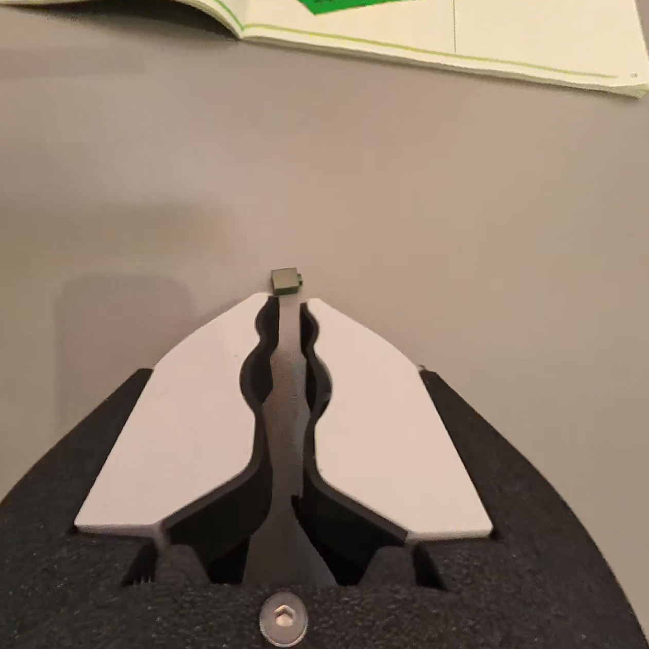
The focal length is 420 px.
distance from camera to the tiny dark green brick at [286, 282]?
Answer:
That's 15.9 cm.
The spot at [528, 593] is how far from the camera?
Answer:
Maybe 5.8 cm.
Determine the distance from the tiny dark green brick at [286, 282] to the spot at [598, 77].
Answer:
roughly 18.7 cm
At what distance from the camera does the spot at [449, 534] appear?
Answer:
The camera is 6.4 cm from the spot at [449, 534].
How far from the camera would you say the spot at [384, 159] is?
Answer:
18.8 cm, roughly.
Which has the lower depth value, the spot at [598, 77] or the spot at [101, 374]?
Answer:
Should be the spot at [101, 374].
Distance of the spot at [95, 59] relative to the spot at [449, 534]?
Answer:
Just about 22.3 cm.
